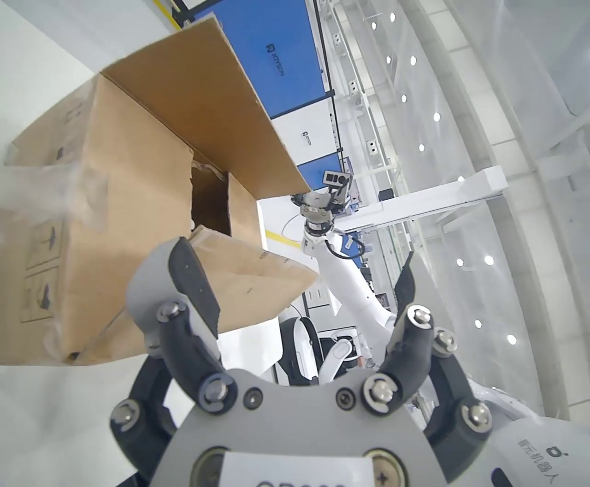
[request] Which is further into the scene, the spot at (x=202, y=122) or the spot at (x=496, y=282)?
[reply] spot at (x=496, y=282)
[request] Which is at a greater distance from the camera, the spot at (x=106, y=228) or the spot at (x=505, y=259)?
[reply] spot at (x=505, y=259)
[request] Range to the spot at (x=511, y=223)? Report lengths in cm. No need to be exact. Just the number.
[reply] 591
